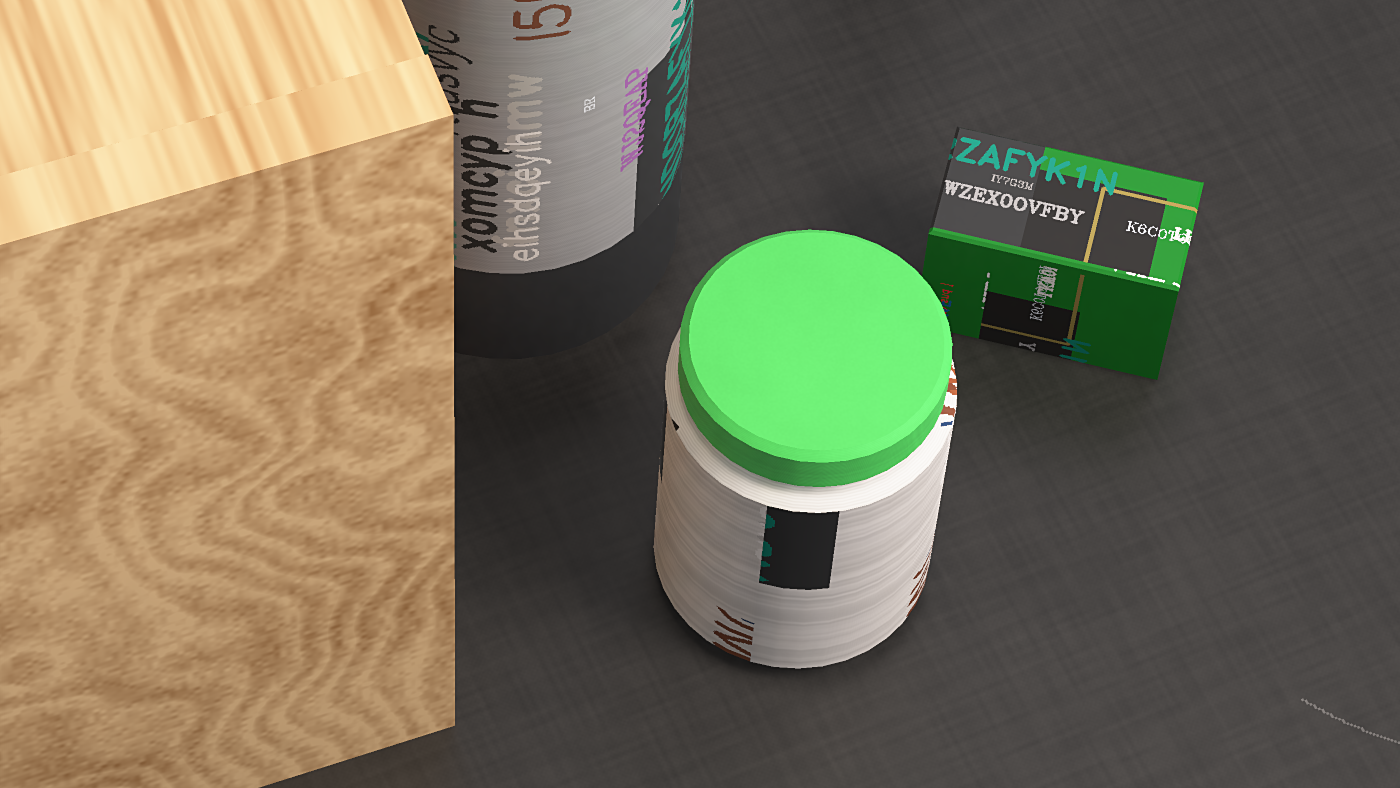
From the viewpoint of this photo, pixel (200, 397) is 38.5in away.
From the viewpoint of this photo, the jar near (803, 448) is 42.2in away.
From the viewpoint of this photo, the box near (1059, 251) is 46.1in away.
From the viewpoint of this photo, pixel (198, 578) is 41.0in away.
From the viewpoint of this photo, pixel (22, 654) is 41.0in away.
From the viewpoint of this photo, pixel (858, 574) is 44.0in away.
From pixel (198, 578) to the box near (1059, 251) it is 9.8in.
